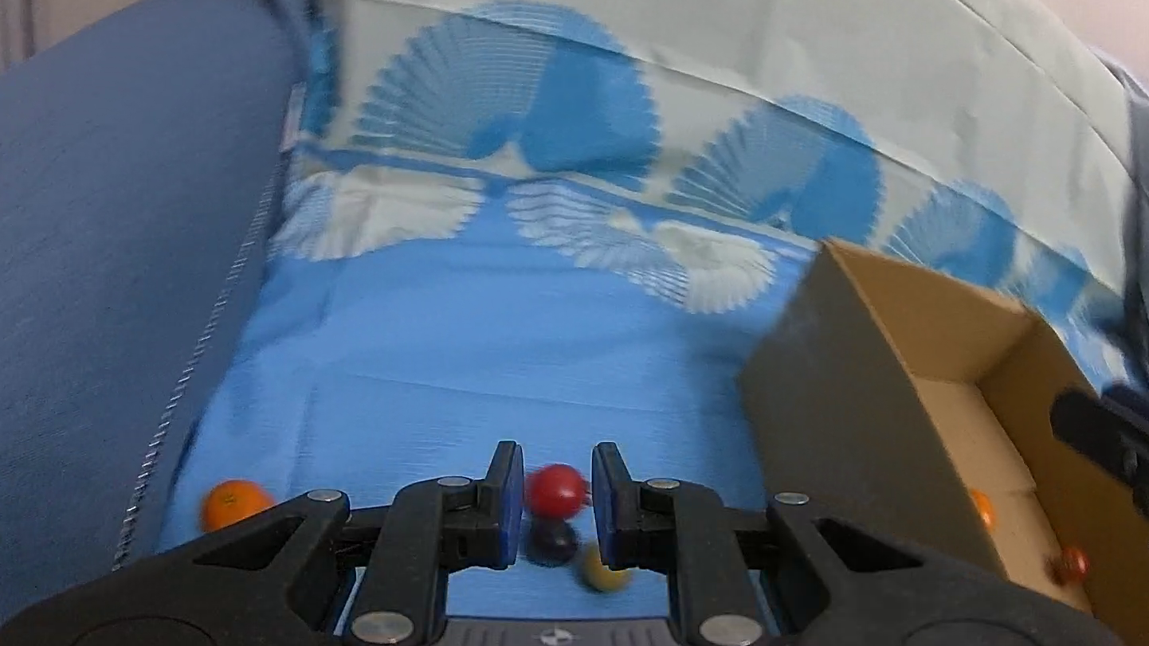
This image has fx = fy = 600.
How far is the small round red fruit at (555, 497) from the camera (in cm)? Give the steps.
Physical span ≈ 3.0 cm
Edge pixels: (555, 463), (555, 518)
Span in the image = 518 - 463 = 55 px
Distance = focal length × physical span / span in the image = 600 × 3.0 / 55 = 32.7 cm
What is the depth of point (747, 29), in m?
0.499
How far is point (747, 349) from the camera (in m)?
0.474
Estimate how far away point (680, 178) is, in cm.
55.9
